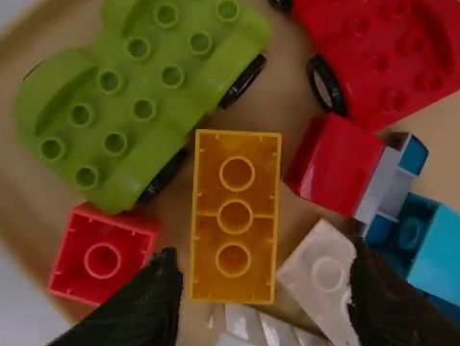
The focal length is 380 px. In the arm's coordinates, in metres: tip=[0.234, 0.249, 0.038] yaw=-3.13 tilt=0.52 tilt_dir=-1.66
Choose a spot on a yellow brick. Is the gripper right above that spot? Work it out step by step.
Yellow brick: pixel (236, 216)
Spot straight below the gripper: (256, 231)
Gap right in the picture: about -0.008 m
Gap up in the picture: about 0.005 m
Picture right, in the arm's axes = (cos(yaw), sin(yaw)) = (cos(-3.13), sin(-3.13)) = (-1.000, -0.012)
Picture up, in the arm's axes = (-sin(yaw), cos(yaw)) = (0.012, -1.000)
Move = gap right * picture right + gap up * picture up = -0.008 * (-1.000, -0.012) + 0.005 * (0.012, -1.000) = (0.008, -0.005) m
Goal = tip + move = (0.234, 0.249) + (0.008, -0.005) = (0.242, 0.244) m
Distance to move = sqrt(0.008^2 + (-0.005)^2) = 0.009 m
Lined up (within 0.02 m)? 0.009 < 0.02, so yes
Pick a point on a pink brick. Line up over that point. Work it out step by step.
Pink brick: pixel (103, 253)
Spot straight below the gripper: (256, 231)
Gap right in the picture: about -0.059 m
Gap up in the picture: about -0.009 m
Picture right, in the arm's axes = (cos(yaw), sin(yaw)) = (cos(-3.13), sin(-3.13)) = (-1.000, -0.012)
Picture up, in the arm's axes = (-sin(yaw), cos(yaw)) = (0.012, -1.000)
Move = gap right * picture right + gap up * picture up = -0.059 * (-1.000, -0.012) + (-0.009) * (0.012, -1.000) = (0.059, 0.010) m
Goal = tip + move = (0.234, 0.249) + (0.059, 0.010) = (0.293, 0.259) m
Distance to move = sqrt(0.059^2 + 0.010^2) = 0.060 m
Lined up already (within 0.02 m)? 0.060 >= 0.02, so no
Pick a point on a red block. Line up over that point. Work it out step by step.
Red block: pixel (337, 163)
Spot straight below the gripper: (256, 231)
Gap right in the picture: about 0.030 m
Gap up in the picture: about 0.026 m
Picture right, in the arm's axes = (cos(yaw), sin(yaw)) = (cos(-3.13), sin(-3.13)) = (-1.000, -0.012)
Picture up, in the arm's axes = (-sin(yaw), cos(yaw)) = (0.012, -1.000)
Move = gap right * picture right + gap up * picture up = 0.030 * (-1.000, -0.012) + 0.026 * (0.012, -1.000) = (-0.030, -0.026) m
Goal = tip + move = (0.234, 0.249) + (-0.030, -0.026) = (0.204, 0.223) m
Distance to move = sqrt((-0.030)^2 + (-0.026)^2) = 0.040 m
Lined up already (within 0.02 m)? 0.040 >= 0.02, so no
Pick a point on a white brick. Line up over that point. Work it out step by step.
White brick: pixel (323, 274)
Spot straight below the gripper: (256, 231)
Gap right in the picture: about 0.026 m
Gap up in the picture: about -0.018 m
Picture right, in the arm's axes = (cos(yaw), sin(yaw)) = (cos(-3.13), sin(-3.13)) = (-1.000, -0.012)
Picture up, in the arm's axes = (-sin(yaw), cos(yaw)) = (0.012, -1.000)
Move = gap right * picture right + gap up * picture up = 0.026 * (-1.000, -0.012) + (-0.018) * (0.012, -1.000) = (-0.026, 0.018) m
Goal = tip + move = (0.234, 0.249) + (-0.026, 0.018) = (0.208, 0.267) m
Distance to move = sqrt((-0.026)^2 + 0.018^2) = 0.032 m
Lined up already (within 0.02 m)? 0.032 >= 0.02, so no
